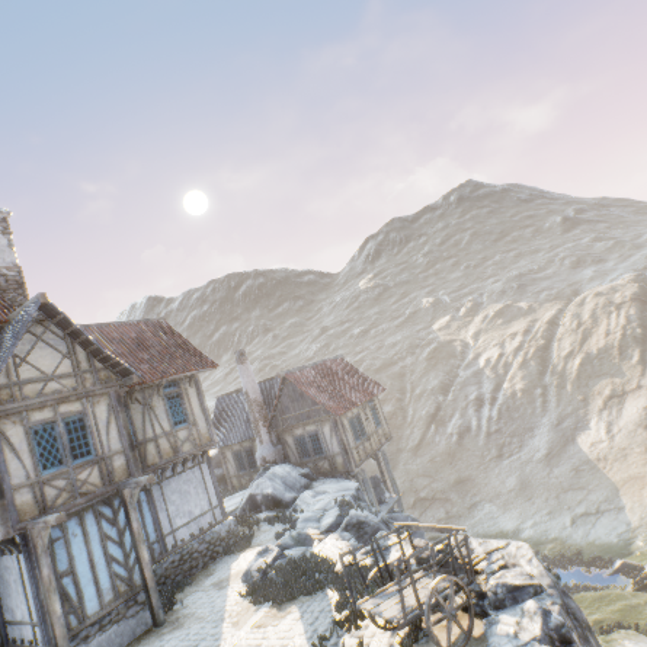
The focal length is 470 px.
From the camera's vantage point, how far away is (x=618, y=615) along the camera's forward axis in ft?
69.2

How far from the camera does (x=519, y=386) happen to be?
161 ft

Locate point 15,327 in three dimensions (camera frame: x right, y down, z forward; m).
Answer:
(-8.77, 0.13, 12.75)

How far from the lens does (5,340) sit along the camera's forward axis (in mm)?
12763

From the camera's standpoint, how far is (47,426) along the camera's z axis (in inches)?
499

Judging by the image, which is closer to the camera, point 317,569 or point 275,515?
point 317,569

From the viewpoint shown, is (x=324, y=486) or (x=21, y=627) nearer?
(x=21, y=627)

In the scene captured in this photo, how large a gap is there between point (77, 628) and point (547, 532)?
97.9 feet

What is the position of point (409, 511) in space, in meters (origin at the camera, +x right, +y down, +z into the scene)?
(7.20, 15.97, 40.71)

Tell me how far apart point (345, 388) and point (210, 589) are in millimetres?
14732

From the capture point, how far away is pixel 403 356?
228ft

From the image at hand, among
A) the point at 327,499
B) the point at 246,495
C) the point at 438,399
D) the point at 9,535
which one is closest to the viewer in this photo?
the point at 9,535

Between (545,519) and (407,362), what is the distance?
34900mm

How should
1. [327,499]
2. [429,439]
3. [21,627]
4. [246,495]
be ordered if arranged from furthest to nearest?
[429,439] > [246,495] > [327,499] > [21,627]

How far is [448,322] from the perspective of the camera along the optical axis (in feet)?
247

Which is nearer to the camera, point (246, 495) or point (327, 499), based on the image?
point (327, 499)

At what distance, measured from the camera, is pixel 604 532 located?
29.7 m

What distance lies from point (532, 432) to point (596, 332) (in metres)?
14.2

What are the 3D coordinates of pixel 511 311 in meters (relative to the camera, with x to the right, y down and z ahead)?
(26.09, -1.67, 66.76)

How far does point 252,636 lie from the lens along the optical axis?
11171mm

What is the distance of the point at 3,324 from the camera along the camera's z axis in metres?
14.1

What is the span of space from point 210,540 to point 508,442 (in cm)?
3359

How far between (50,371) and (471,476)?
37.8 metres
